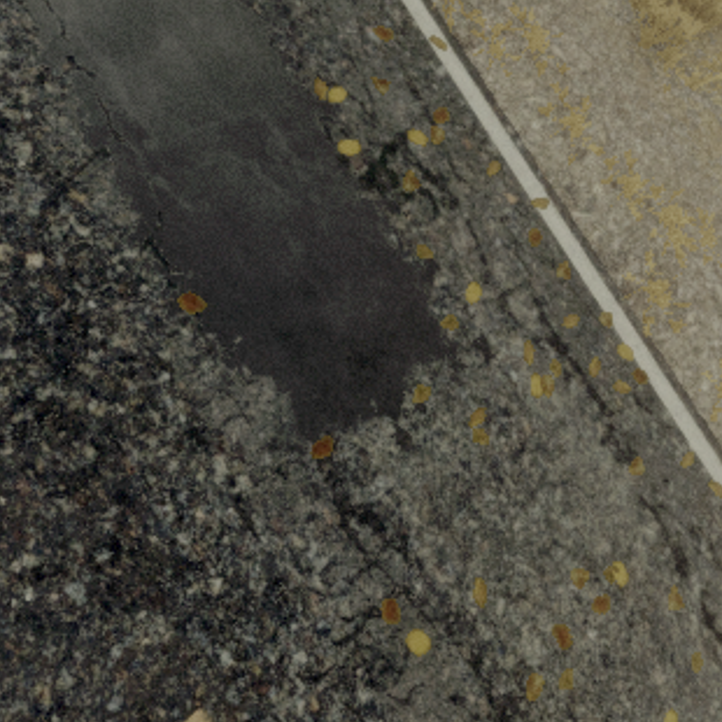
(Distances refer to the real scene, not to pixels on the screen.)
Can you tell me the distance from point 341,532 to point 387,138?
2511 mm

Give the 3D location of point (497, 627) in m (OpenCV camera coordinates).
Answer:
(0.84, 1.51, 4.69)

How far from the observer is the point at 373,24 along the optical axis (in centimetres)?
508

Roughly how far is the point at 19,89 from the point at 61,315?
1299 millimetres

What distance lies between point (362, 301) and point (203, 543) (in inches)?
62.3

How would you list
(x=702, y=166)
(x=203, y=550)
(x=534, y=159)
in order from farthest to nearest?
(x=702, y=166)
(x=534, y=159)
(x=203, y=550)

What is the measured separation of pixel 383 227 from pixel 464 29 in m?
2.00

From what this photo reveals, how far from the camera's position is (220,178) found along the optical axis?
14.8ft

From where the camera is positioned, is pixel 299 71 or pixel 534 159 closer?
pixel 299 71

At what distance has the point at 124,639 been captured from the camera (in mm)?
4059

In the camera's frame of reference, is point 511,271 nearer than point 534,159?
Yes

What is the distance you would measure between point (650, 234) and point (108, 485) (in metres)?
4.33

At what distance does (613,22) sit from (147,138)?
14.1ft

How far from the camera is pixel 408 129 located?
504 cm

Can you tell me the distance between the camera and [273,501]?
172 inches

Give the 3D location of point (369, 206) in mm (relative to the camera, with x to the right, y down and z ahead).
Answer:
(66, -1041, 4831)

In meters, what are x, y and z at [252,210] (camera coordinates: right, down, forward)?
(-0.64, -0.94, 4.55)

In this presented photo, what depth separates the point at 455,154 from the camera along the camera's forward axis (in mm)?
5152

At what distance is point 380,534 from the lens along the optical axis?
14.9ft

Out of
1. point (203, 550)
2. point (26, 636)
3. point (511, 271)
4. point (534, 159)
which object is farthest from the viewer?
point (534, 159)

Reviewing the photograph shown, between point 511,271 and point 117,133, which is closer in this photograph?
point 117,133

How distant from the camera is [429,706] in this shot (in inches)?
177

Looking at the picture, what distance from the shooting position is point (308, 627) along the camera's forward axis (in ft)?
14.2
